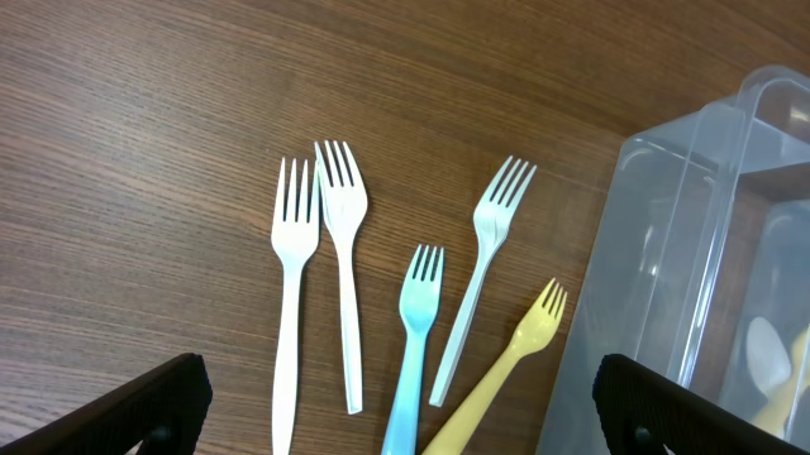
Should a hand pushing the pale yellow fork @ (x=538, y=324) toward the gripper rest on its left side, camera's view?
no

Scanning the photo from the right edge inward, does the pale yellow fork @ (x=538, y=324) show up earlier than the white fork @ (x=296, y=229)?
yes

